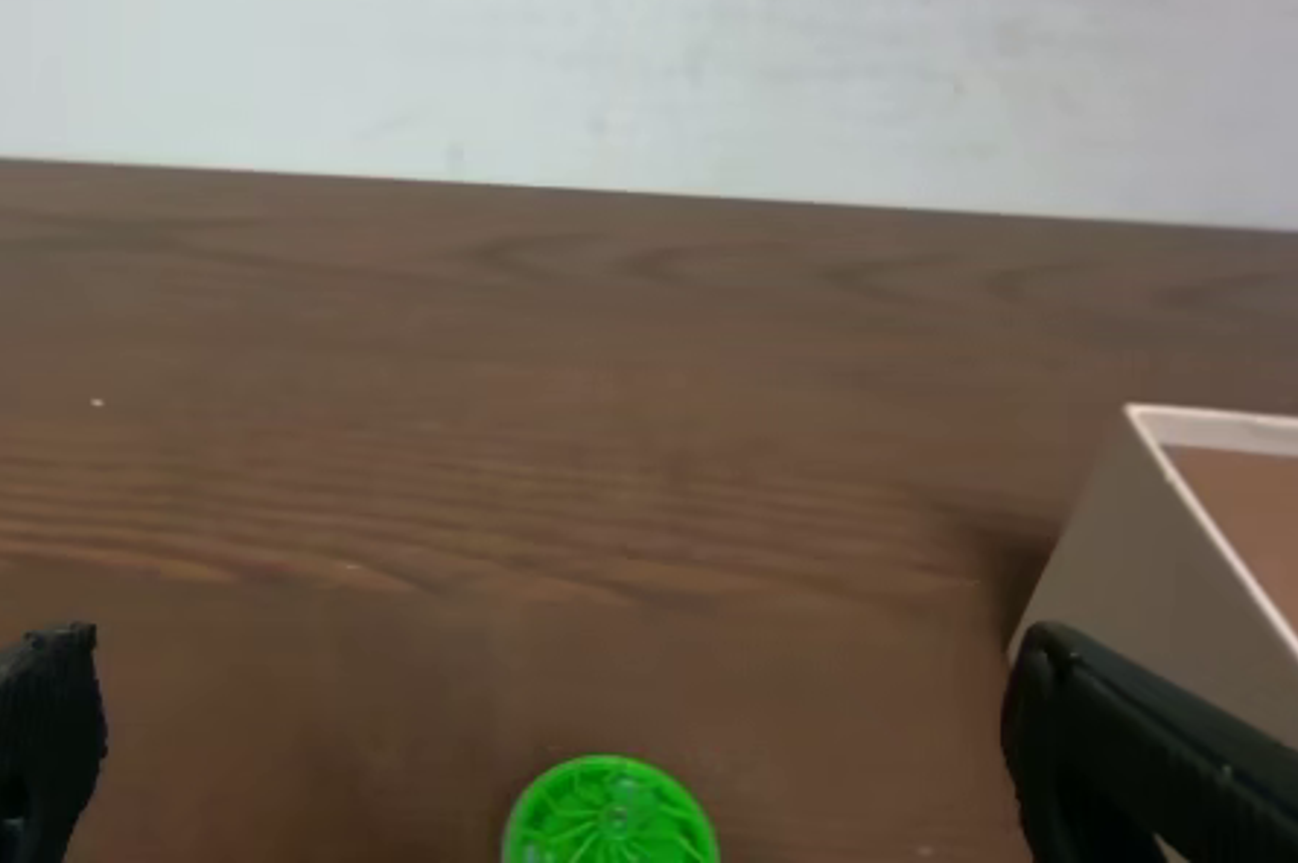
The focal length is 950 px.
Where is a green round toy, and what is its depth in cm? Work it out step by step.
Pixel: (605, 814)
Edges: (511, 809), (701, 809)
Size in the image = 701 - 511 = 190 px
Physical size ≈ 4.7 cm
Depth = focal length * physical size / size in the image = 950 * 4.7 / 190 = 23.5 cm
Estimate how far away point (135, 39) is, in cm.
55.7
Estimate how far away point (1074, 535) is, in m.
0.28
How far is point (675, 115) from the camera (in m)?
0.58
